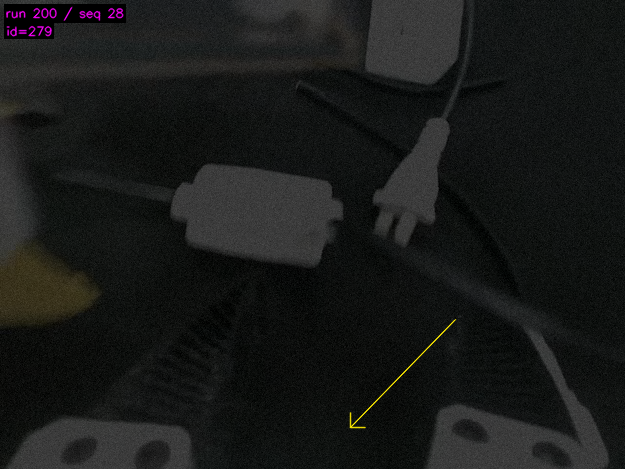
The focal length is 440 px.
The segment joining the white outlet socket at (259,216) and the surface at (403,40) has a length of 8.1 cm.
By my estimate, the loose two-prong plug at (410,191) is 15.8 cm from the camera.
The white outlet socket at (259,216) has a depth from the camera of 14.7 cm.
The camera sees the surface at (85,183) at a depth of 16.9 cm.
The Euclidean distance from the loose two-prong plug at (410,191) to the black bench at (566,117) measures 7.6 cm.
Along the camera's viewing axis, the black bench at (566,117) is 17.8 cm out.
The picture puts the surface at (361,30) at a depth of 17.3 cm.
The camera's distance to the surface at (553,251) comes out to 17.8 cm.
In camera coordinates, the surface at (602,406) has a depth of 17.9 cm.
